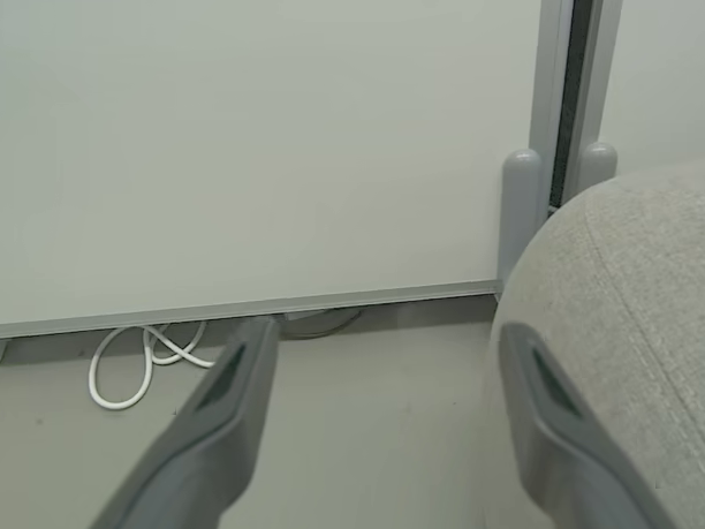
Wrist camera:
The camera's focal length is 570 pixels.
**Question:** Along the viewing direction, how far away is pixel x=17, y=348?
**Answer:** Looks like 78.5cm.

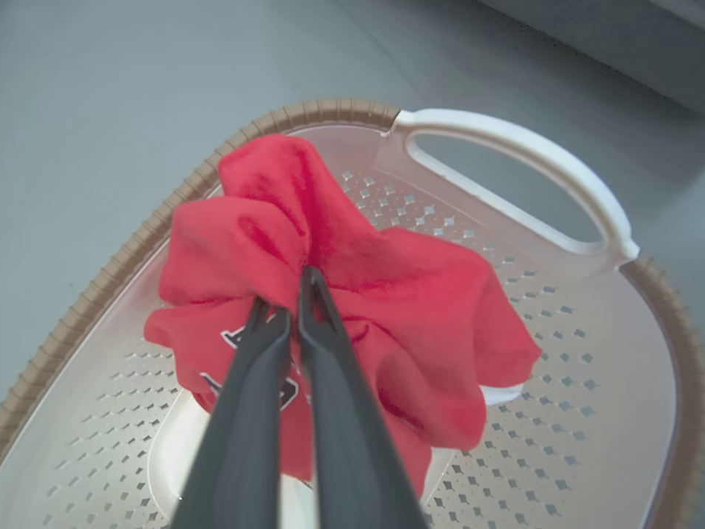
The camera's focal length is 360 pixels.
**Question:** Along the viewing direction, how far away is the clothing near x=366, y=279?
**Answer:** Looks like 10.4cm.

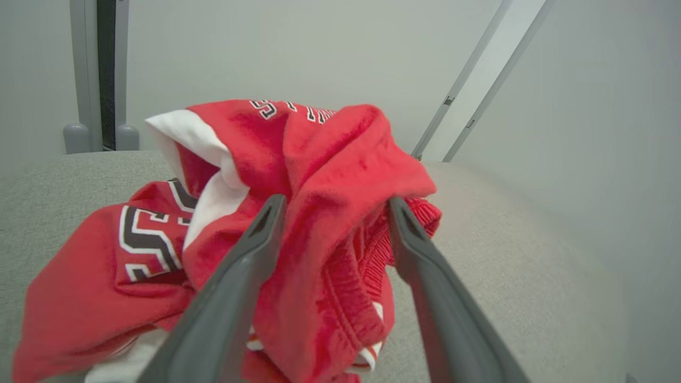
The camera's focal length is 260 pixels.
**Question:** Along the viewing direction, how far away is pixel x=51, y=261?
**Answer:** Looks like 11.9cm.

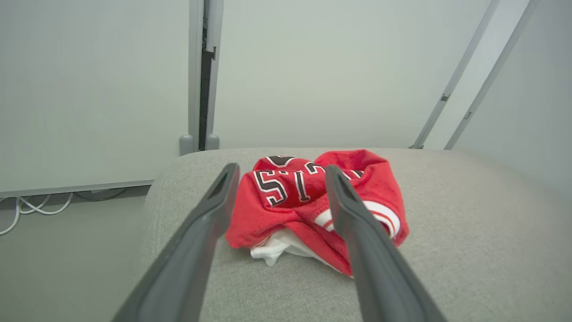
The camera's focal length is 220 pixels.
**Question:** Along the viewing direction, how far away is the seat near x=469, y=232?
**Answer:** Looks like 32.4cm.

